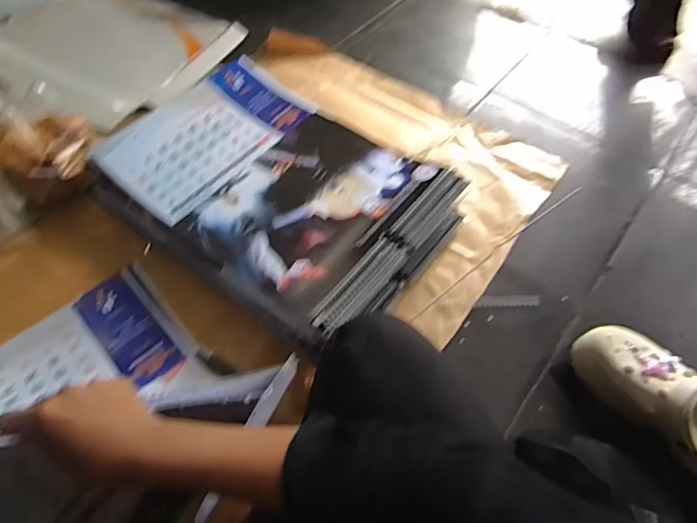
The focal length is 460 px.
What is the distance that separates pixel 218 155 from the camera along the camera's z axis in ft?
2.86

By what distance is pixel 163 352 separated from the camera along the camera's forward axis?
728mm

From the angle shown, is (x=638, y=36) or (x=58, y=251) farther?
(x=638, y=36)

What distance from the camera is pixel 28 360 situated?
723 millimetres

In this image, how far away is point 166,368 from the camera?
711 millimetres

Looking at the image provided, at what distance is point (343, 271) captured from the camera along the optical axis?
71.9 centimetres

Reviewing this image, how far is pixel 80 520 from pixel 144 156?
0.59 meters

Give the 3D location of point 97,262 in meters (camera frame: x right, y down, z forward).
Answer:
(-0.472, 0.002, 0.858)

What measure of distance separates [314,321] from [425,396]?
21.2cm

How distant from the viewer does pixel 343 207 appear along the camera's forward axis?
0.80 metres

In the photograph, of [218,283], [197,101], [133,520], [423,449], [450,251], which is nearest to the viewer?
[423,449]

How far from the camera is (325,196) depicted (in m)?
0.81

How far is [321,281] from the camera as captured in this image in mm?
711

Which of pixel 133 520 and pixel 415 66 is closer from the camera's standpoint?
pixel 133 520

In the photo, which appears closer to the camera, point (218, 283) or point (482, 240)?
point (218, 283)

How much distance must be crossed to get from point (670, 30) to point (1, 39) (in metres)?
1.66

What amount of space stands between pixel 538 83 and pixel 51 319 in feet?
4.09

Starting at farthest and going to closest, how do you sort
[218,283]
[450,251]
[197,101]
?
[197,101] → [450,251] → [218,283]

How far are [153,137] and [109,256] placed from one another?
0.24m

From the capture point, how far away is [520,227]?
86.7 centimetres

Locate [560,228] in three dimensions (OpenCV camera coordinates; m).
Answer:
(0.389, -0.061, 0.862)

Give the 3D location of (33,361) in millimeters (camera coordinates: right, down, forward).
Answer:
(-499, 158, 721)

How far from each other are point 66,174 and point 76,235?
0.11m
